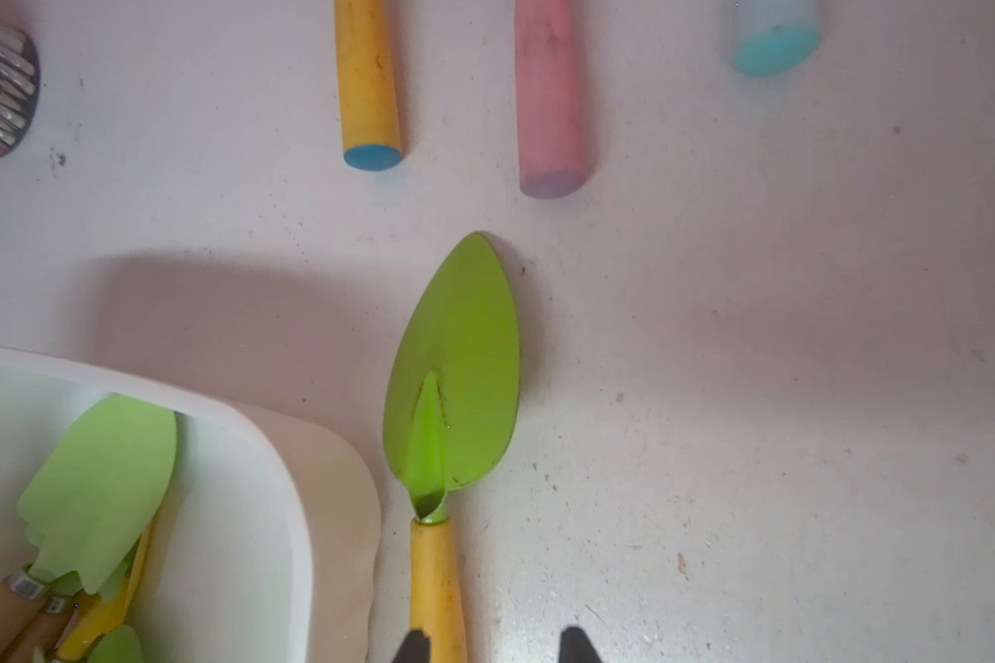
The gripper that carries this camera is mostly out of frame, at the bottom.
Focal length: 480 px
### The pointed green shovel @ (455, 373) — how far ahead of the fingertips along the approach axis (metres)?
~0.106 metres

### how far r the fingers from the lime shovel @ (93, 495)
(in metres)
~0.262 metres

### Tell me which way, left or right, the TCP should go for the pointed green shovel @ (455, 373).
Left

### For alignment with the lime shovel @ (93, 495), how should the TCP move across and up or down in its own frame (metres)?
0.211 metres to the left / 0.074 metres down

